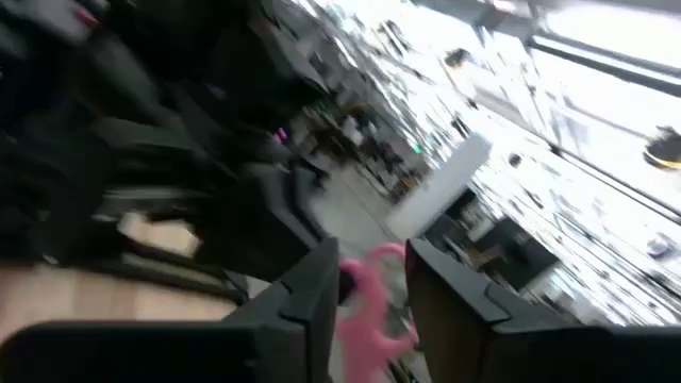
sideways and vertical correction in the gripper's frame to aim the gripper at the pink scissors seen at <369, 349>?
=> 0.4 centimetres to the right, 7.9 centimetres down
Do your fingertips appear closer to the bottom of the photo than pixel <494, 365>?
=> no
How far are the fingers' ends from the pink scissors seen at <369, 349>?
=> ~8.8 centimetres
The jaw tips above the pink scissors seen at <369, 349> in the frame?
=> yes
